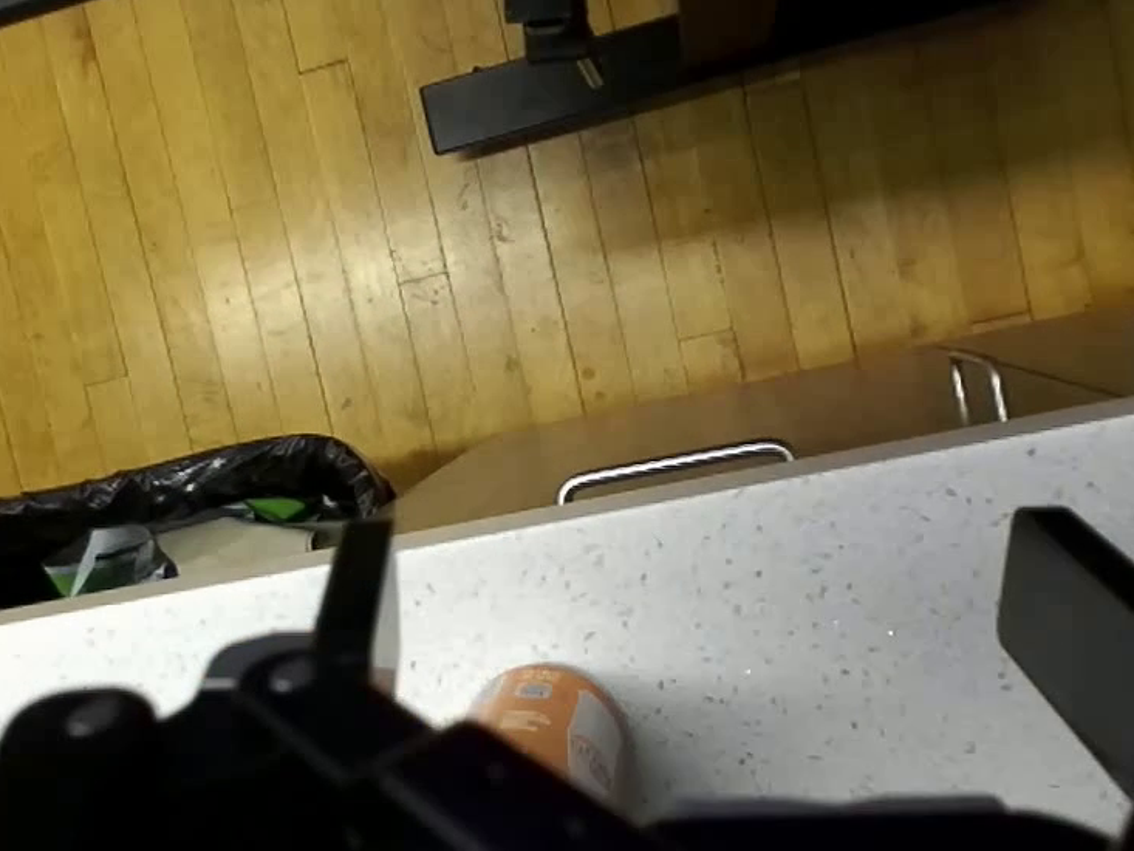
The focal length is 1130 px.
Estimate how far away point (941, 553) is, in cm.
35.8
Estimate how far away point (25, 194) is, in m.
1.316
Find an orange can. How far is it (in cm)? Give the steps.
Pixel: (543, 704)
Edges: (495, 677), (627, 759)
Apparent size = sqrt((627 - 495)**2 + (759 - 677)**2) = 155 px
Physical size ~ 4.9 cm
Depth = focal length * physical size / apparent size = 1130 * 4.9 / 155 = 35.7 cm
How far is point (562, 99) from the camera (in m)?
1.095
